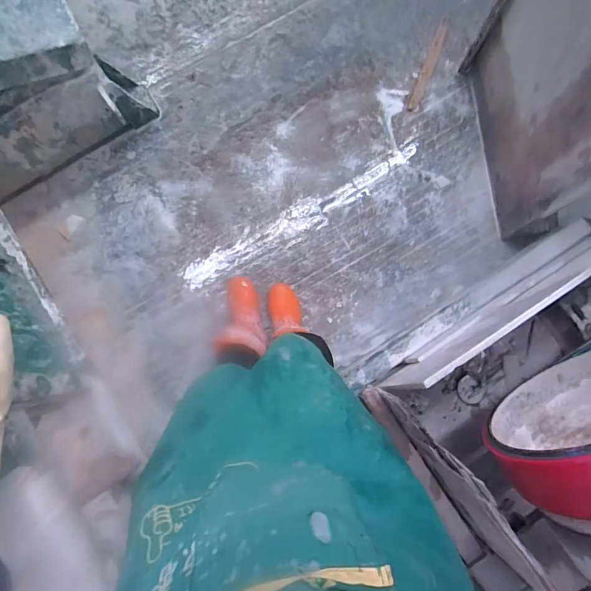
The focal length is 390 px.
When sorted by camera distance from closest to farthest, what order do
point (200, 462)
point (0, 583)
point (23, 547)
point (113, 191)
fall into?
point (0, 583) → point (23, 547) → point (200, 462) → point (113, 191)

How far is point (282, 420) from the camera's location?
0.496 metres

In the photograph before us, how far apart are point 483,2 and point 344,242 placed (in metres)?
0.824

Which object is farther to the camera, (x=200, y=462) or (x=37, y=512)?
(x=200, y=462)

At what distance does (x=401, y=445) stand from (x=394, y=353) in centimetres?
22.7

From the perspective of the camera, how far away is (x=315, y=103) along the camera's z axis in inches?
46.39

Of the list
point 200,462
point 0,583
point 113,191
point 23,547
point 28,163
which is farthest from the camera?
point 113,191

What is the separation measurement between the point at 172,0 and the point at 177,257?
80.2 centimetres

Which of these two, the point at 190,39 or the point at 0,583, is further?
the point at 190,39

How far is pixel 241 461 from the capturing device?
1.485ft

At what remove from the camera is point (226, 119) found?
1185 millimetres

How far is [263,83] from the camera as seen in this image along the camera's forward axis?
119.2 cm

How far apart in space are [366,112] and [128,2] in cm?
80.4

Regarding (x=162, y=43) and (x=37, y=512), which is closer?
(x=37, y=512)

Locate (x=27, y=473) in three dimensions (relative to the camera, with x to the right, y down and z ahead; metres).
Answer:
(-0.263, 0.174, 0.388)

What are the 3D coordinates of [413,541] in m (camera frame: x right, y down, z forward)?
(0.106, 0.221, 0.354)

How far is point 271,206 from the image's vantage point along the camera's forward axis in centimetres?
116.3

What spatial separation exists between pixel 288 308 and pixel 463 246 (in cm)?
53.7

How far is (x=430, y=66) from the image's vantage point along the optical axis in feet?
3.876

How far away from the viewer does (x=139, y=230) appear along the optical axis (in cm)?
114.7

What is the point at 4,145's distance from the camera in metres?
0.953

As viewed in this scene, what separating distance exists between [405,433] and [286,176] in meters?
0.777

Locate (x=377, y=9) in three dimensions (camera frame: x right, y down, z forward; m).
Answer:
(0.250, -0.874, 1.208)
